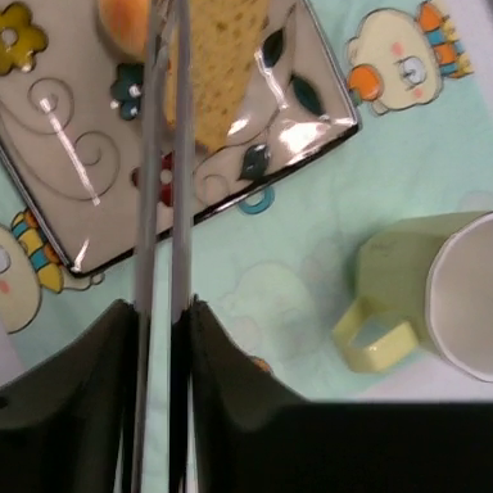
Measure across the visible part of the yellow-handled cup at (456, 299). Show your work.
True size ≈ 7.6 cm
Endpoints: (456, 213), (456, 366)
Size in the image = 366 - 213 = 153 px
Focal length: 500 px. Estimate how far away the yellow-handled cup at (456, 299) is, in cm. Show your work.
Depth = focal length * true size / size in the image = 500 * 7.6 / 153 = 24.8 cm
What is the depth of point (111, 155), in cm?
31.6
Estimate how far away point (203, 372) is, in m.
0.093
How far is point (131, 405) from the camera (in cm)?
12.6
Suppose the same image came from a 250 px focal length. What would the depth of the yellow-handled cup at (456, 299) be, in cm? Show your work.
Depth = focal length * true size / size in the image = 250 * 7.6 / 153 = 12.4 cm
